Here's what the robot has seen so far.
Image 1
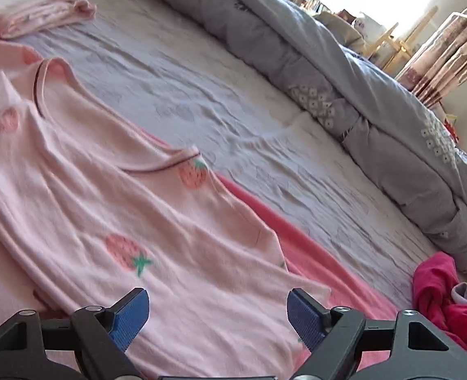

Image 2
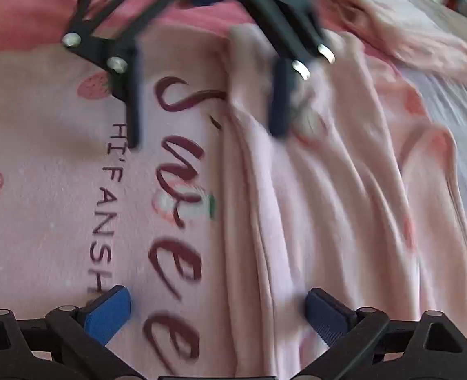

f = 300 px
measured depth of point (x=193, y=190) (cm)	17.9
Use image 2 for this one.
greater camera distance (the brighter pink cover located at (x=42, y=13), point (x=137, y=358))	brighter pink cover located at (x=42, y=13)
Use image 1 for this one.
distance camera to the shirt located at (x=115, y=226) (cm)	19.8
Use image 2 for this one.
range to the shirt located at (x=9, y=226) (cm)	14.9
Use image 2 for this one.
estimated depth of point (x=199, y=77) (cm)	22.6
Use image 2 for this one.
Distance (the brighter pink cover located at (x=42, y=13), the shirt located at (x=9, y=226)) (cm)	28.2
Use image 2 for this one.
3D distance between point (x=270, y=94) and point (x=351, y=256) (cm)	11.2
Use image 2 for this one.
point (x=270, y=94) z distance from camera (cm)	19.2
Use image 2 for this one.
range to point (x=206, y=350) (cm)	13.7
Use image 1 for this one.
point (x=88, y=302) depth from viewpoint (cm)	14.6
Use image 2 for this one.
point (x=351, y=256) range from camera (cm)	16.5
